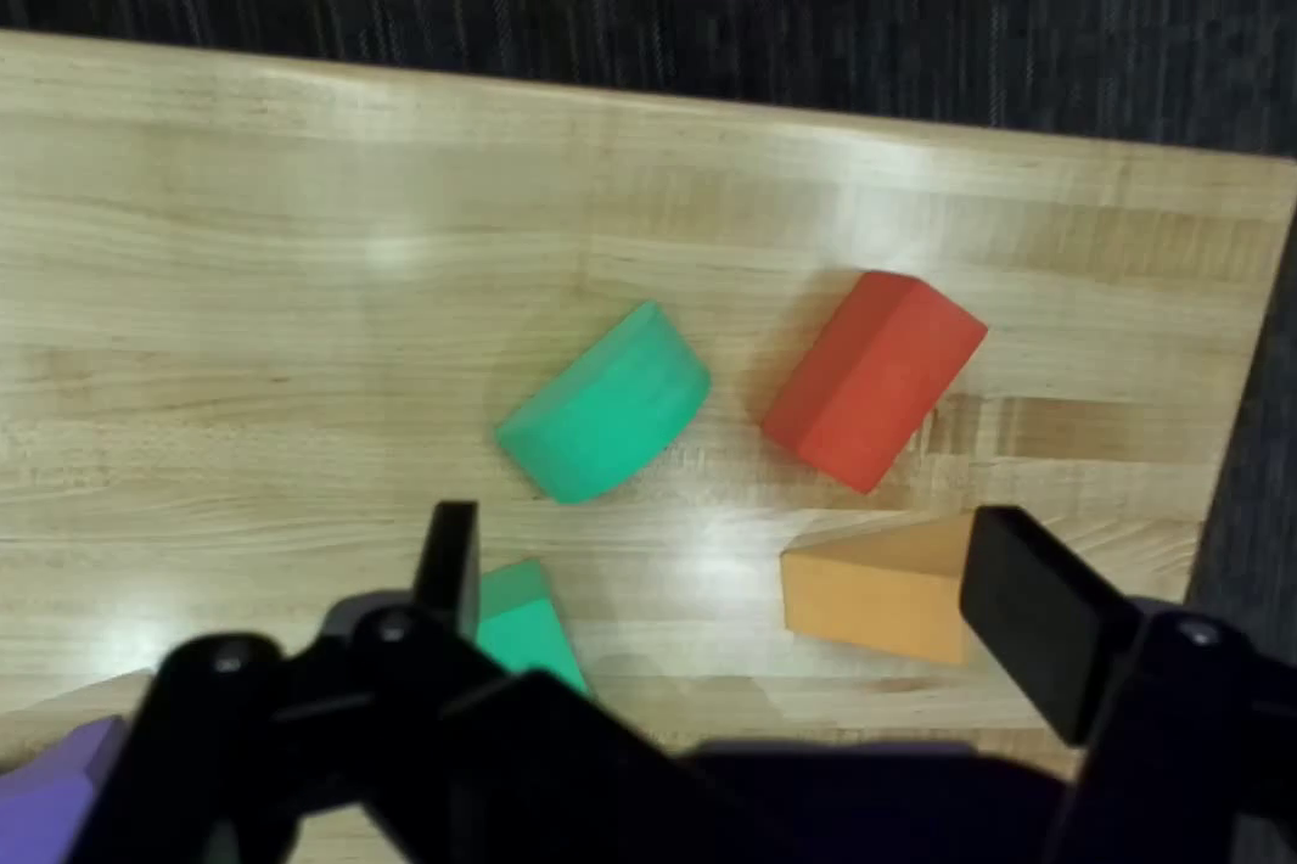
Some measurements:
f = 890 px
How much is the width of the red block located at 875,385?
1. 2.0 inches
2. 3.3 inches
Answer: 1
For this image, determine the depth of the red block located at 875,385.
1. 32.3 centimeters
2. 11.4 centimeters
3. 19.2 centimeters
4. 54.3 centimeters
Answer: 1
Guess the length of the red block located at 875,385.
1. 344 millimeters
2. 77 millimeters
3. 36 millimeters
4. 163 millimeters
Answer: 2
